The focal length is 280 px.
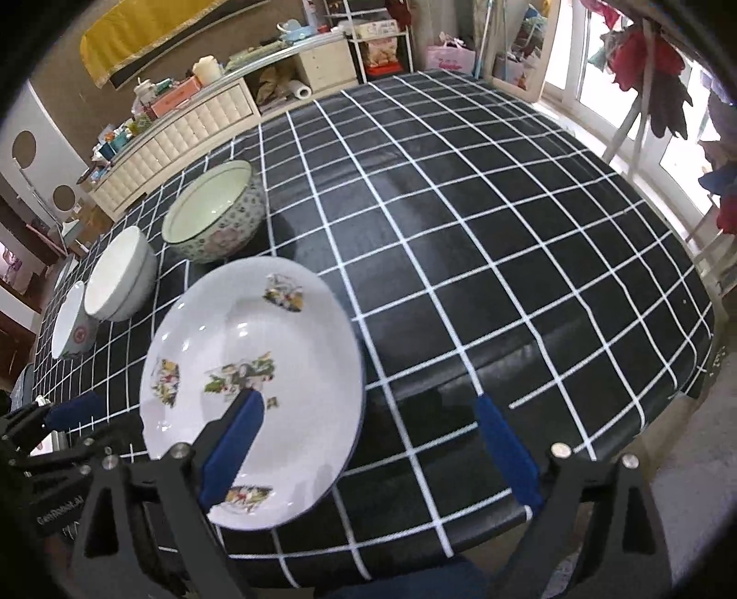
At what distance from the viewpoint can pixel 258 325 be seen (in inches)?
7.58

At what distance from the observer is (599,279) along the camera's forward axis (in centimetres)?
16.4

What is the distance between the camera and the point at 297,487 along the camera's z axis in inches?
5.02

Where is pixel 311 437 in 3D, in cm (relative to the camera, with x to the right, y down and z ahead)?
(-3.4, 7.3, 15.1)

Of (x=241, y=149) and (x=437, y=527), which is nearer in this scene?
(x=437, y=527)

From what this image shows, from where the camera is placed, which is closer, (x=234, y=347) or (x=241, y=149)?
(x=234, y=347)

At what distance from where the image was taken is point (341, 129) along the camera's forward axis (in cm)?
30.6

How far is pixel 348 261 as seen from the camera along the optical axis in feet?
0.691

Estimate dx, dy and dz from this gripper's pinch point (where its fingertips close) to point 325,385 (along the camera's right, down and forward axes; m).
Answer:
(-0.027, 0.007, 0.033)

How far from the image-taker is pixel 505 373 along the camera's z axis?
0.154 metres

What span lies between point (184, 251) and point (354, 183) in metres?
0.167

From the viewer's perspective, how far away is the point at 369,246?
0.213 metres

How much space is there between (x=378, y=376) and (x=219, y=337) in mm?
124

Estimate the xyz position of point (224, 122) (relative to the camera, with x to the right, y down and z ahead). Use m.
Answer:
(-0.784, -1.029, 1.118)

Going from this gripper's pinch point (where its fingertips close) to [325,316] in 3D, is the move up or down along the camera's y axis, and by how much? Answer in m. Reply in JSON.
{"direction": "up", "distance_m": 0.034}

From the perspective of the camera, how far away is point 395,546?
0.394 ft

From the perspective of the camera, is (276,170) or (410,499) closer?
(410,499)

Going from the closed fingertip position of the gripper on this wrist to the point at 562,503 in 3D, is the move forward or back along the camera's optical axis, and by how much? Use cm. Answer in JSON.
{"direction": "back", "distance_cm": 8.6}

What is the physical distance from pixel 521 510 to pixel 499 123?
388 millimetres

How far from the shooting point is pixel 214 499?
0.202ft

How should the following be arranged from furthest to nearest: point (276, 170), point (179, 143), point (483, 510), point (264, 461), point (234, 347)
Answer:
point (179, 143) > point (276, 170) > point (234, 347) > point (264, 461) > point (483, 510)

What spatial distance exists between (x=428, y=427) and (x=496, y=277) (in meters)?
0.111

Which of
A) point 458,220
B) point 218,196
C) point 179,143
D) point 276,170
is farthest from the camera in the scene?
point 179,143

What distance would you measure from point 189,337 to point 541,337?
0.837ft

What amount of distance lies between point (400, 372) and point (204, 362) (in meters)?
0.148

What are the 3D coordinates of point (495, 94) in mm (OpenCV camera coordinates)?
(195, -337, 305)

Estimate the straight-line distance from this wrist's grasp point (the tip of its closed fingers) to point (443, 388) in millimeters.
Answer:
53
